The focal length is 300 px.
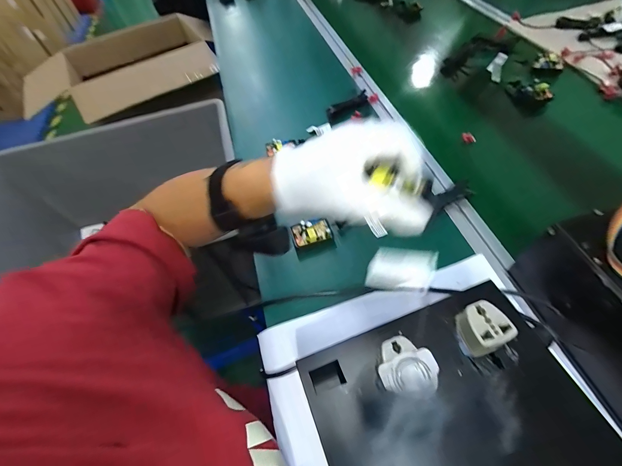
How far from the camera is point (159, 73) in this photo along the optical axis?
45.06 inches

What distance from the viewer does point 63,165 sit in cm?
69.1

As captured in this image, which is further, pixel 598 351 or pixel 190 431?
pixel 598 351

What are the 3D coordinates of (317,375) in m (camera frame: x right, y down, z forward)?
(0.006, 0.141, 0.293)

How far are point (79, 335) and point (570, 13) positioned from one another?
1191 millimetres

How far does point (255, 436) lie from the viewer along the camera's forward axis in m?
0.262

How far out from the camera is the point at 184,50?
112.5 cm

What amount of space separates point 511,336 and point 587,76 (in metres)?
0.679

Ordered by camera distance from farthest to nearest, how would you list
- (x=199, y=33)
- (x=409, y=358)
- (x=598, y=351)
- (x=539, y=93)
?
(x=199, y=33), (x=539, y=93), (x=598, y=351), (x=409, y=358)

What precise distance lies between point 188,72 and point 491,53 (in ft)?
3.275

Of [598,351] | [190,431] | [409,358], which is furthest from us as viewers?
[598,351]

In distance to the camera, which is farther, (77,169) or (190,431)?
(77,169)

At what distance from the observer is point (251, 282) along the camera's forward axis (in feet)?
1.520

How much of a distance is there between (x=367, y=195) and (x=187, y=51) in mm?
1215

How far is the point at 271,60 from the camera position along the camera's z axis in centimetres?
124.2

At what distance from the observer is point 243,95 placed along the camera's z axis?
1284 millimetres

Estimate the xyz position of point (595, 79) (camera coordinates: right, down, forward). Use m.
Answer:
(0.575, -0.310, 0.596)

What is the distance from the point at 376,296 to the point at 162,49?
149.7 cm

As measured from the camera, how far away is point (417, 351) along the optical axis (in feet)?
0.826

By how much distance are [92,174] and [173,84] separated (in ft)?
2.079

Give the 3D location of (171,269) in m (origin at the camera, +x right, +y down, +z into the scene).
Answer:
(-0.138, 0.036, 0.293)

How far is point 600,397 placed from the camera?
276mm

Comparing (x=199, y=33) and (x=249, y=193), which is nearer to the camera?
(x=249, y=193)
